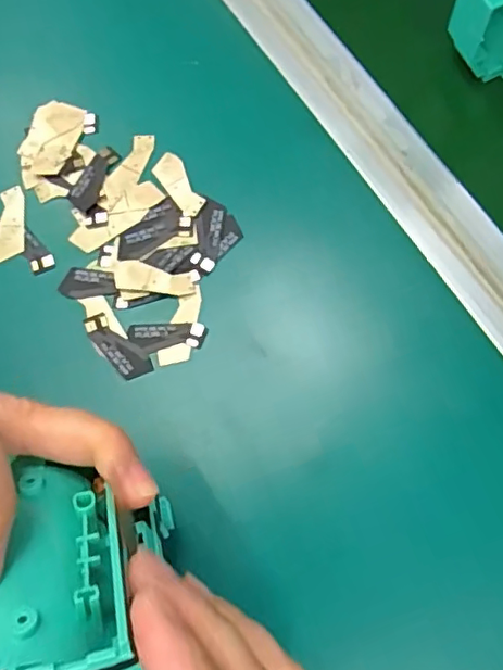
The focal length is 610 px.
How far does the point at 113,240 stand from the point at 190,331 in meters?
0.059

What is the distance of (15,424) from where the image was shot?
0.189 meters

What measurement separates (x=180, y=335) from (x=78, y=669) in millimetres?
150

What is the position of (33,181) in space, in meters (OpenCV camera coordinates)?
(-0.106, -0.075, 0.303)

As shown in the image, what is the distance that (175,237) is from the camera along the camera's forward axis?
0.288 meters

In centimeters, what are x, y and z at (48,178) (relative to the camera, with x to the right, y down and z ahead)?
(-9.9, -7.7, 30.3)

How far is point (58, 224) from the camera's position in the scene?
299mm

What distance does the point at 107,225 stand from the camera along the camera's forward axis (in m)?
0.295

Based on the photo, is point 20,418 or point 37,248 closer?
point 20,418

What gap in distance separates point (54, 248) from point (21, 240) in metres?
0.017

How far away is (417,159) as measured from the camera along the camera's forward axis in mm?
290

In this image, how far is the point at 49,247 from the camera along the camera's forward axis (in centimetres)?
29.7

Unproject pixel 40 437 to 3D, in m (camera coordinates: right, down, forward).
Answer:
(-0.063, 0.030, 0.190)

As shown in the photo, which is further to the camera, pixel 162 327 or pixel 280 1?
pixel 280 1

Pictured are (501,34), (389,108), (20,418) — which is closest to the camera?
(20,418)

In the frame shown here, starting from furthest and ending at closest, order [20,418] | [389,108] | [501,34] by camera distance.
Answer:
[389,108] > [501,34] > [20,418]

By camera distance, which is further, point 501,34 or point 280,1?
point 280,1

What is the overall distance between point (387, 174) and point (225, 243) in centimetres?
8.6

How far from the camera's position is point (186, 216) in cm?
29.0

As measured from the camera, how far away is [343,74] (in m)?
0.304

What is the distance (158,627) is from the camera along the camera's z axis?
15.5 centimetres

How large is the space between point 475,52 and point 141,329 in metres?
0.203

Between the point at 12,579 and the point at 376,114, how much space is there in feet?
0.825
